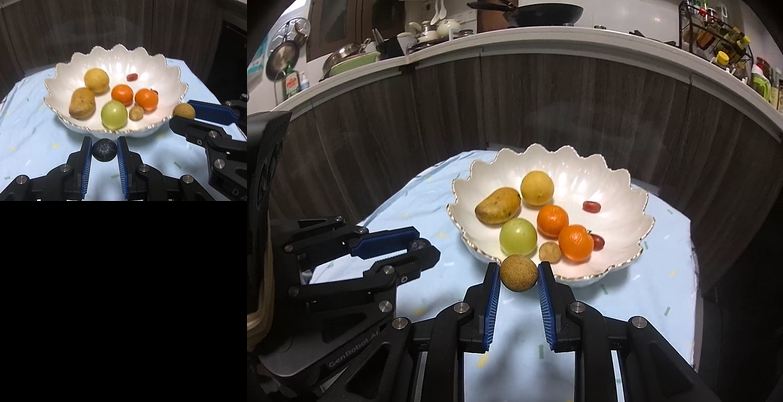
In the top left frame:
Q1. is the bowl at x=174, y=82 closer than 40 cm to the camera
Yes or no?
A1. yes

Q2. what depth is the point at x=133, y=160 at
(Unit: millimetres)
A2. roughly 92 mm

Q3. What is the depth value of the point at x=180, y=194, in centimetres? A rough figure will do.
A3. roughly 6 cm

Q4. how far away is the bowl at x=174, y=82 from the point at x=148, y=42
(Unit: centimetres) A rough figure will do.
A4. roughly 36 cm

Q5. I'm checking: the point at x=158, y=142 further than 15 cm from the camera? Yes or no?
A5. yes

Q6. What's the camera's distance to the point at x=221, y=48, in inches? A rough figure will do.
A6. roughly 24 in

